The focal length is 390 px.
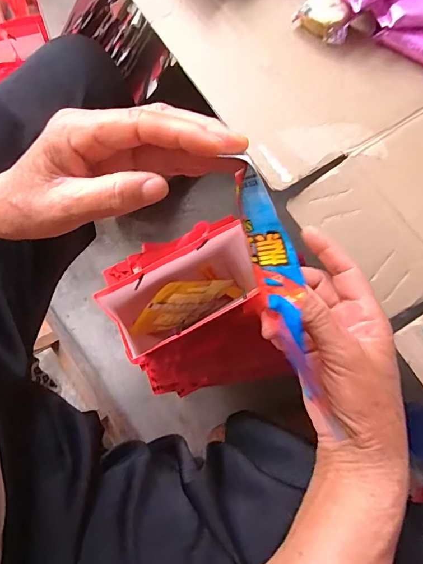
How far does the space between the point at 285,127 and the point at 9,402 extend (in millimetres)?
370

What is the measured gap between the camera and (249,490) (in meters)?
0.351

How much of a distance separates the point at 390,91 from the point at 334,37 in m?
0.076

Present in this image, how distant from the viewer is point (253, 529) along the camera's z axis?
1.064 ft

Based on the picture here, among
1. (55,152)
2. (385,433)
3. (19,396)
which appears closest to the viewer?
(55,152)

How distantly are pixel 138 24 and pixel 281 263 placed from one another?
1.659ft

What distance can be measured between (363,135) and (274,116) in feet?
0.272

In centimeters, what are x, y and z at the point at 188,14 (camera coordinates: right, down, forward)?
(-2.4, -29.1, 38.5)

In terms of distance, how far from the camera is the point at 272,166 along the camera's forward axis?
0.372m

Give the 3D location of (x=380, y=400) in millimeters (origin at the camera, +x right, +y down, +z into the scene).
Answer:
(101, 69, 273)

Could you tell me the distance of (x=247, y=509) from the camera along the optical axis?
13.38 inches

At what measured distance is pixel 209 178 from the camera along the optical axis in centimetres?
81.5

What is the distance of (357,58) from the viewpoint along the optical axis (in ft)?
1.276

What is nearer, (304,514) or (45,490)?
(304,514)

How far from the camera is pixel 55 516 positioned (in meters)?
0.333

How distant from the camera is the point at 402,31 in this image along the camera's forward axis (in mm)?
373

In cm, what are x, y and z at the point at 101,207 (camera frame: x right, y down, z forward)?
(-5.9, -4.0, 19.9)

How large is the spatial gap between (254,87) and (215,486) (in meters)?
0.359

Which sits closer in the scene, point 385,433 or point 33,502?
point 385,433

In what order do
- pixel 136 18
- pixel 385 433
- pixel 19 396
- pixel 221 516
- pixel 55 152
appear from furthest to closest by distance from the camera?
pixel 136 18
pixel 19 396
pixel 221 516
pixel 385 433
pixel 55 152

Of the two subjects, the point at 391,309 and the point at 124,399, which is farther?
the point at 124,399

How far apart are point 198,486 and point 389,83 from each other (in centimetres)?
40.3

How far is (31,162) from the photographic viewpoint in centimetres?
19.9
